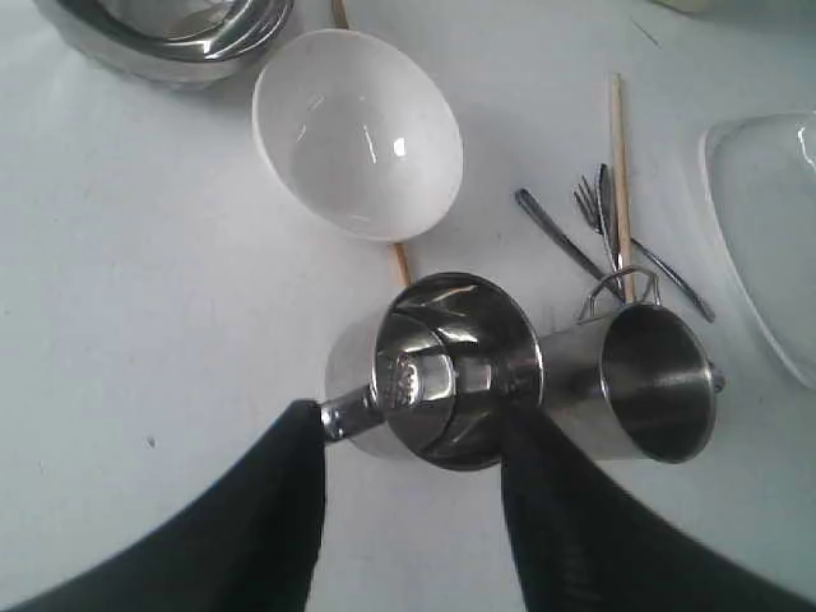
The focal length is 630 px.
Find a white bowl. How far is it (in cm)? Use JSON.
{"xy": [355, 128], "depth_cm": 37.3}
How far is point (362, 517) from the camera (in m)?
0.299
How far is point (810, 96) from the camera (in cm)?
68.9
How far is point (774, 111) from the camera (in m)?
0.636
